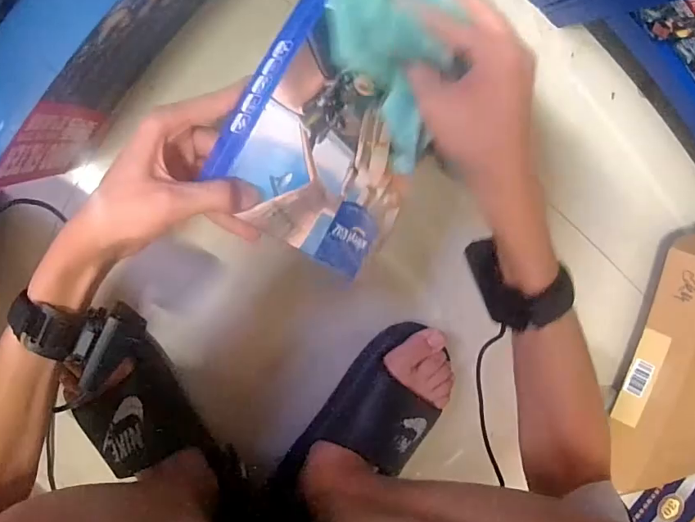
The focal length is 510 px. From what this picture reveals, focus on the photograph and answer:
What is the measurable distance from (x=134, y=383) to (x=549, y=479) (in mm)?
395

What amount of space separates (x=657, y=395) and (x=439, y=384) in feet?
1.123

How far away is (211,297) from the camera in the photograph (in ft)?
1.651

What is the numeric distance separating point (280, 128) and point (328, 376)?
0.310 metres

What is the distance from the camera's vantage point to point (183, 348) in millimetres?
512

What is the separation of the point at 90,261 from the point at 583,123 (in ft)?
1.783

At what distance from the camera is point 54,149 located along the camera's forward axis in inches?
14.27

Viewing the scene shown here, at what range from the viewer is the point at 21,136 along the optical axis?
27.9 centimetres

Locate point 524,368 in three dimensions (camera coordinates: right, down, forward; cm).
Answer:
(14.0, 8.5, 37.5)

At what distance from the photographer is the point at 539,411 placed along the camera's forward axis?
0.365 meters

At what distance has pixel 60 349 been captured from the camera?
0.304 m

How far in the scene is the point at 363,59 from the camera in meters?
0.326

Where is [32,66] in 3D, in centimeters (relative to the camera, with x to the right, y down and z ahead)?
(-19.6, -12.2, 25.4)

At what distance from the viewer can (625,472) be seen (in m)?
0.619

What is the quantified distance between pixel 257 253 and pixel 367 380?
0.177m

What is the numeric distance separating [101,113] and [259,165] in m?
0.204

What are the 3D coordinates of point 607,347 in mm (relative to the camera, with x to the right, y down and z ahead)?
(367, 122, 633)

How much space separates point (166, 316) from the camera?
500 millimetres
